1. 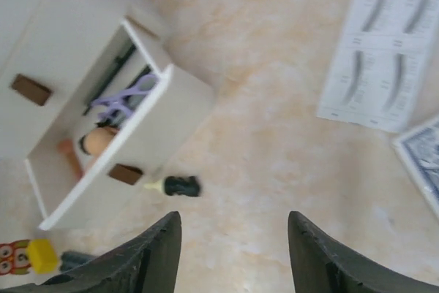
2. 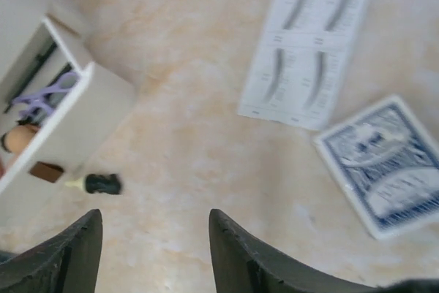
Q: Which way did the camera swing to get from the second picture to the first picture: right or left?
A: left
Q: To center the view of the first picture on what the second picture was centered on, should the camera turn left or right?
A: right
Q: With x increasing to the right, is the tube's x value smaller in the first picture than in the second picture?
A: no
